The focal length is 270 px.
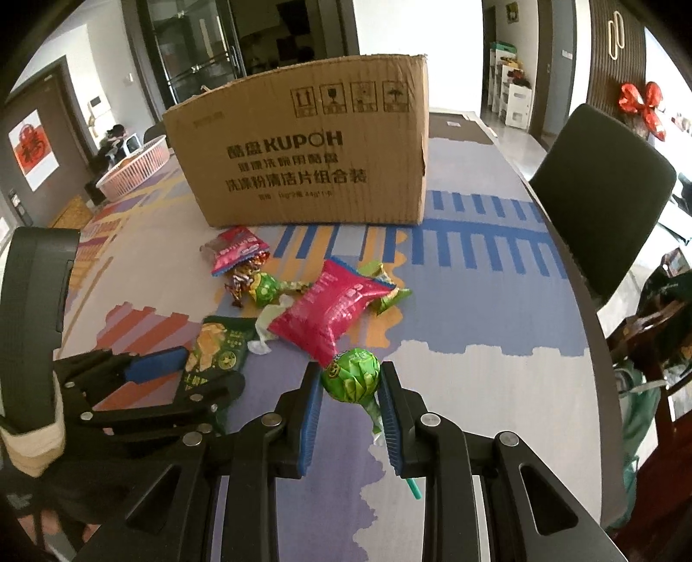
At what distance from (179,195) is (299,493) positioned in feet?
1.524

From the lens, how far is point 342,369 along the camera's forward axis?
104 mm

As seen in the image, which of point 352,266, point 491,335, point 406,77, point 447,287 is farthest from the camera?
point 352,266

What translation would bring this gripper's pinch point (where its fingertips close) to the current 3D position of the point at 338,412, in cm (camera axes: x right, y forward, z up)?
(-0.8, 1.9, -3.1)

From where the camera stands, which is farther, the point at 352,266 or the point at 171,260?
the point at 171,260

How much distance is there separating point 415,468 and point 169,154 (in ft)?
2.902

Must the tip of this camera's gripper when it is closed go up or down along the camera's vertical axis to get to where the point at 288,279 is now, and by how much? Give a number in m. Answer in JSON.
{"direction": "up", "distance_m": 0.051}

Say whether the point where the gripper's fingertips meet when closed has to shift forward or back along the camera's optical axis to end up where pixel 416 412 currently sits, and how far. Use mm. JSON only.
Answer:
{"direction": "back", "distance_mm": 49}

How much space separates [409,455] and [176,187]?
54.3 cm

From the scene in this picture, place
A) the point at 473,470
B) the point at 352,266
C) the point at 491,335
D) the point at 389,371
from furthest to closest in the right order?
the point at 352,266 > the point at 491,335 > the point at 389,371 > the point at 473,470

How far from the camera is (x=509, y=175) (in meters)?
0.285

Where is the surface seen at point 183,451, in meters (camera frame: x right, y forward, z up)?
(-0.047, 0.055, -0.043)

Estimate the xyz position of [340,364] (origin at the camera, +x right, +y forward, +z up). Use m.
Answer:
(-0.004, 0.105, -0.027)

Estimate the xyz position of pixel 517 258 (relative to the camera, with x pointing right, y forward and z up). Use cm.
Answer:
(14.7, 20.0, 3.5)

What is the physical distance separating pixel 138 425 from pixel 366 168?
0.719 feet

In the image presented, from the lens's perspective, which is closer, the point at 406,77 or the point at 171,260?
the point at 406,77

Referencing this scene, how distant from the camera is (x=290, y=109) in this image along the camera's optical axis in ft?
0.505

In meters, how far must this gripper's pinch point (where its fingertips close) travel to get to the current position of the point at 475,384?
0.081

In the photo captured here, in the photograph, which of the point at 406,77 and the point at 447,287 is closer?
the point at 406,77

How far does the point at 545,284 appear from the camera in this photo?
0.180 m

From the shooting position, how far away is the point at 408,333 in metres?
0.174

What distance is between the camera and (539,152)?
76.13 inches

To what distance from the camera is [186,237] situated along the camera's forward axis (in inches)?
11.03

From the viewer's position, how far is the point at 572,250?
0.480m

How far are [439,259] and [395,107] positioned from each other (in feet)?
0.405

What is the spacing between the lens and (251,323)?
0.183m

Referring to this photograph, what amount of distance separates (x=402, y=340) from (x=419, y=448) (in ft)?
0.354
